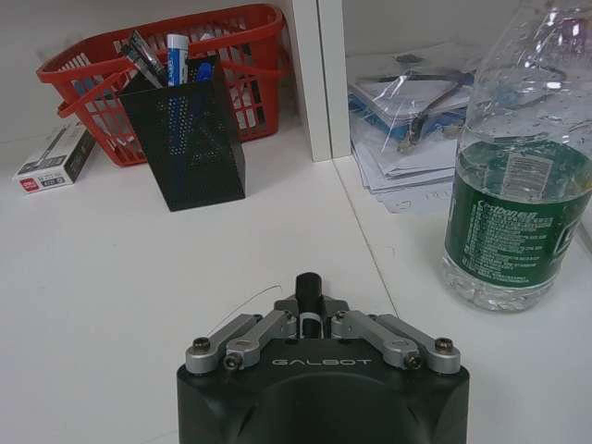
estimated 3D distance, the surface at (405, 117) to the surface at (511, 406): 24 cm
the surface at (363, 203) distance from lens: 30 cm
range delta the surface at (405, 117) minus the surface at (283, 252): 6 cm
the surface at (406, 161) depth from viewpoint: 31 cm
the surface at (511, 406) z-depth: 17 cm
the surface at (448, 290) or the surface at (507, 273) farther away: The surface at (448, 290)
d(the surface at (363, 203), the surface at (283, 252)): 8 cm
